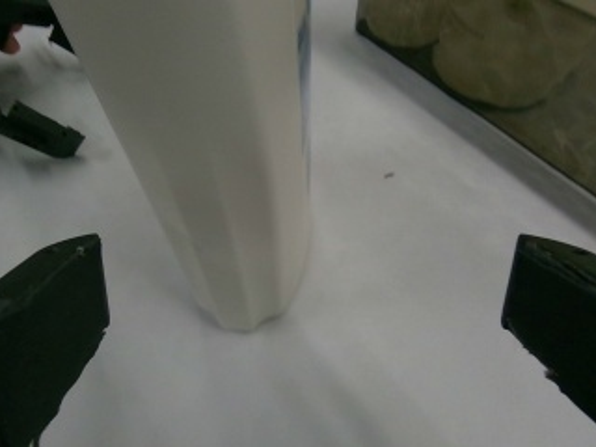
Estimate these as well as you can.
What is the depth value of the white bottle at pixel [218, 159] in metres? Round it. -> about 0.11 m
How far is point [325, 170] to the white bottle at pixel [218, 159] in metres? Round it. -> about 0.13 m
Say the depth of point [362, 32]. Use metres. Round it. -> about 0.30 m
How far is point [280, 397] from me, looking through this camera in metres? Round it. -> about 0.17 m
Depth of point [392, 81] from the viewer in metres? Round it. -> about 0.28 m
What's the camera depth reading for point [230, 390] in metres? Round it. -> about 0.17 m
